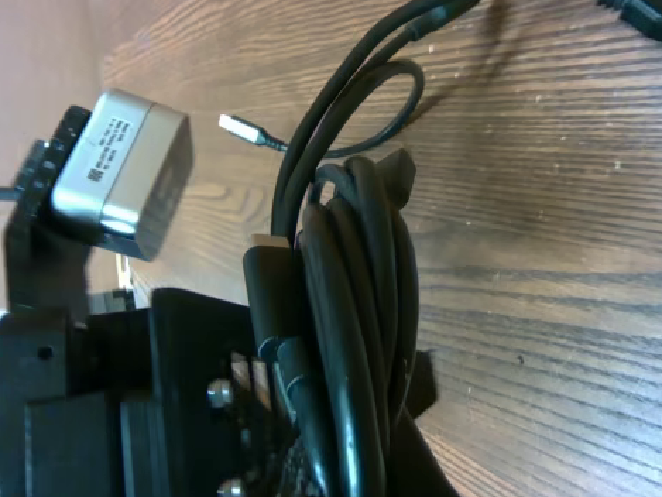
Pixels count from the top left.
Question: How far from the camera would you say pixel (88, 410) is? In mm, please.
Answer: approx. 99 mm

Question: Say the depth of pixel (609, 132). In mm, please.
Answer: approx. 148 mm

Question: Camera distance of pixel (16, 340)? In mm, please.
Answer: approx. 99 mm

